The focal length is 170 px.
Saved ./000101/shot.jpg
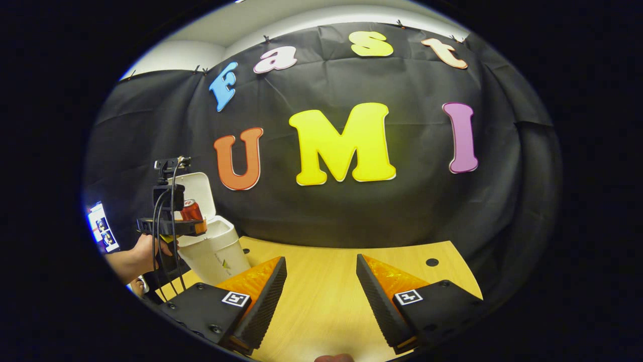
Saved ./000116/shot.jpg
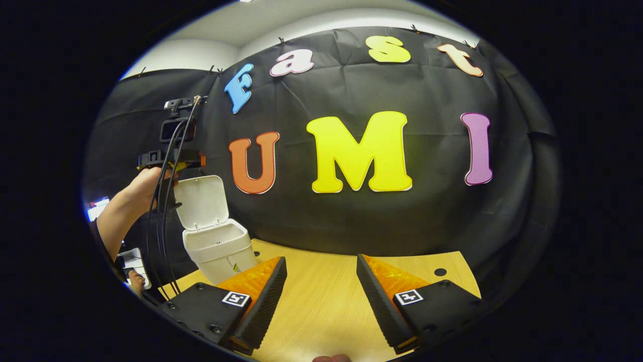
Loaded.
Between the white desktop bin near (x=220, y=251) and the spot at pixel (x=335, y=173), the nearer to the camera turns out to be the white desktop bin near (x=220, y=251).
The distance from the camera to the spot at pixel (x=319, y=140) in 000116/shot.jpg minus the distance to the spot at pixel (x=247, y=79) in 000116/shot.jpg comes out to -9.7 centimeters.
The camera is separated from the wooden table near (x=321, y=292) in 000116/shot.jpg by 45.1 centimeters.
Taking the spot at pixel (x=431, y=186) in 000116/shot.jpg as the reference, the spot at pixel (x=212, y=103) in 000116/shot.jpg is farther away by 31.7 centimeters.
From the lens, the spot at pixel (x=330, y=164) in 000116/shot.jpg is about 58.1 centimeters away.
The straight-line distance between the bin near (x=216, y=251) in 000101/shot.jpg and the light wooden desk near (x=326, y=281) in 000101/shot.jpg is 38.5 centimeters.
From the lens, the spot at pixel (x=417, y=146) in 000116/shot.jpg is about 46.8 centimeters away.
